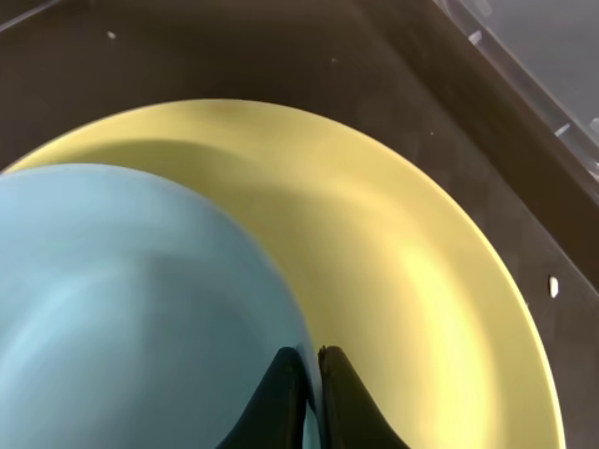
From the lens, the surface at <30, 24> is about 16 cm away.
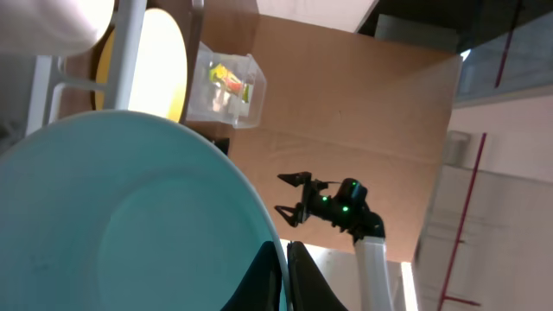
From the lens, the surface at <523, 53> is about 141 cm away.
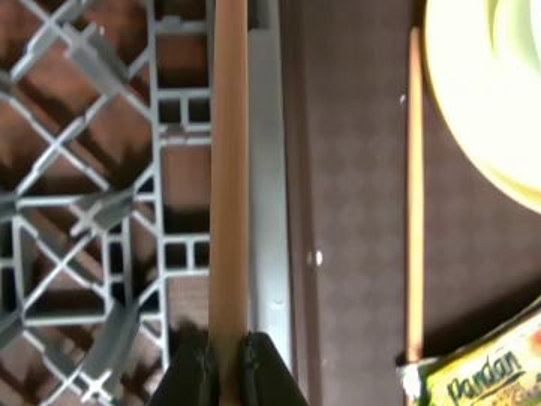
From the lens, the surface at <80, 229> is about 22 cm away.
